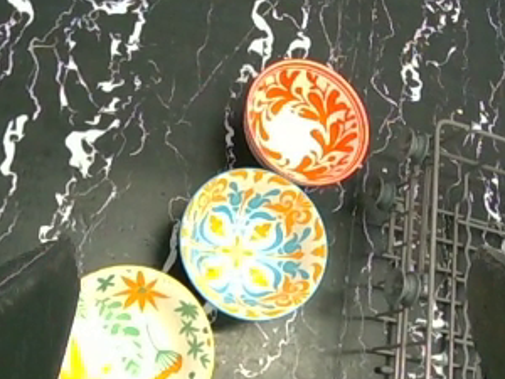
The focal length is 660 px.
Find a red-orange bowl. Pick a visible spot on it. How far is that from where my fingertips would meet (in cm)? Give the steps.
Where the fingertips would meet: pixel (269, 253), depth ≈ 14.9 cm
Red-orange bowl: pixel (307, 118), depth ≈ 61.0 cm
Ahead = object depth - fingertip depth = 61.0 - 14.9 = 46.1 cm
Right of the fingertips ≈ 2.9 cm
Down from the fingertips ≈ -6.6 cm
Total distance = √(ahead² + right² + down²) = √(46.1² + 2.9² + (-6.6)²) = 46.7 cm
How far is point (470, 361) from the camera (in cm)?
61.5
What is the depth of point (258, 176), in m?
0.536
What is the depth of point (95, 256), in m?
0.518
